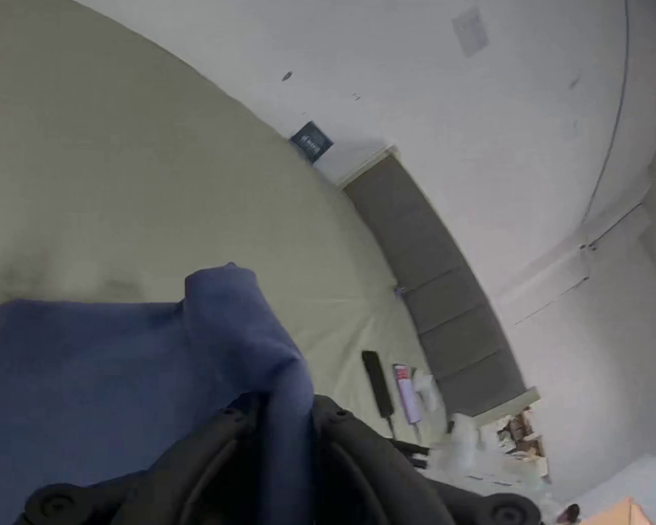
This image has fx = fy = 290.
depth of pixel x=408, y=125	126.0 cm
pixel x=369, y=116 distance from viewpoint	115.7 cm
pixel x=143, y=116 depth	36.5 cm
